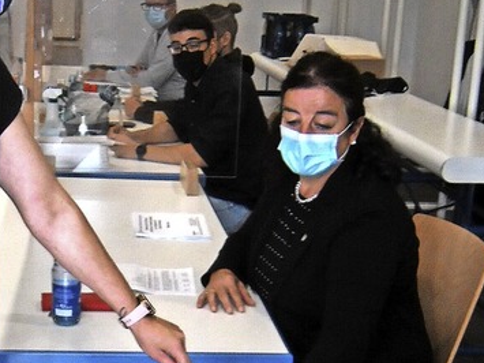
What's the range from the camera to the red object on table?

2.6m from the camera.

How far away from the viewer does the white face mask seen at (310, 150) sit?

The depth is 2.8m.

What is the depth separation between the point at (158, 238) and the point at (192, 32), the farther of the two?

About 1.1m.

